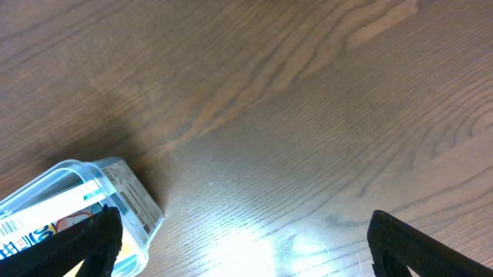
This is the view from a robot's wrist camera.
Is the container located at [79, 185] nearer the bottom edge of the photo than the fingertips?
No.

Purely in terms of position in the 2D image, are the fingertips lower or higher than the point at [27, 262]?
Higher.

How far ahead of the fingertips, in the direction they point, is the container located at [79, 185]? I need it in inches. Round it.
6 in.

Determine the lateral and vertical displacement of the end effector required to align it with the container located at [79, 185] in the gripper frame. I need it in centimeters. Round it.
Left 18 cm, then down 9 cm.

